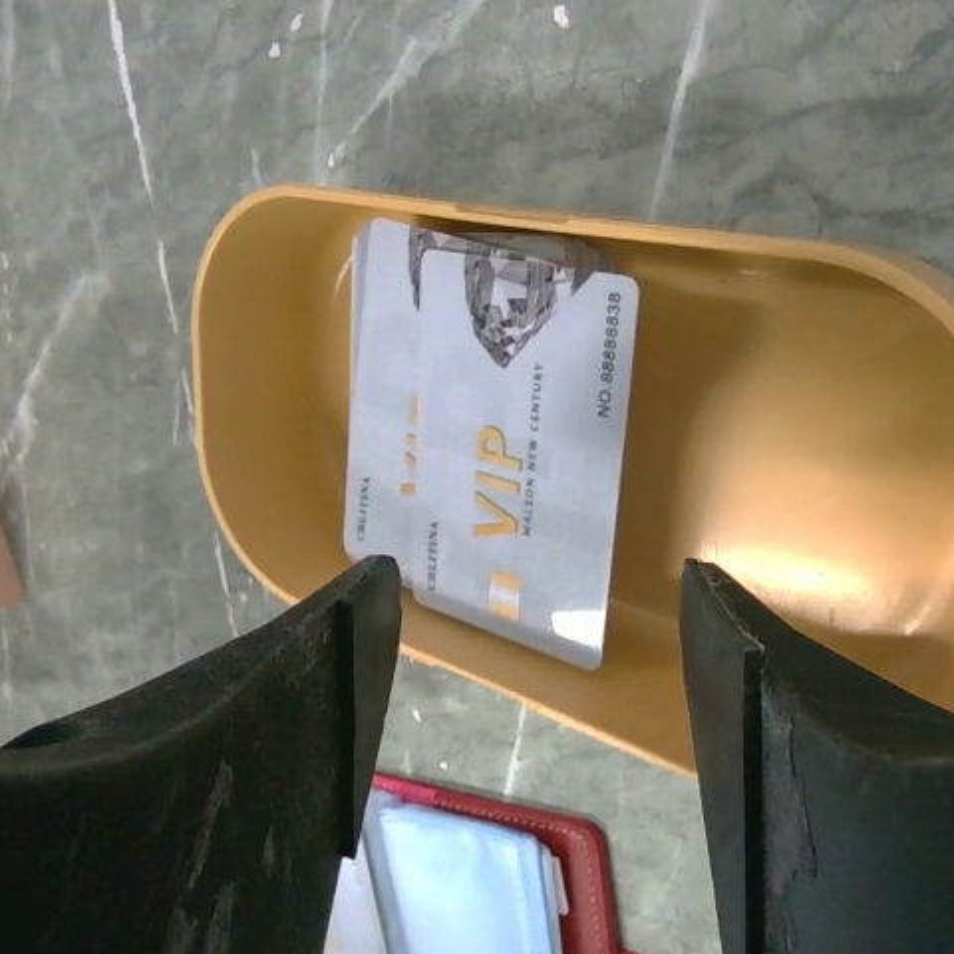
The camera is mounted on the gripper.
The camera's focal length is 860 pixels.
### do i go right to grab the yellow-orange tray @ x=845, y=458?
yes

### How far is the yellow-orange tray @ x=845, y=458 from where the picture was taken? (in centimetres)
17.6 centimetres

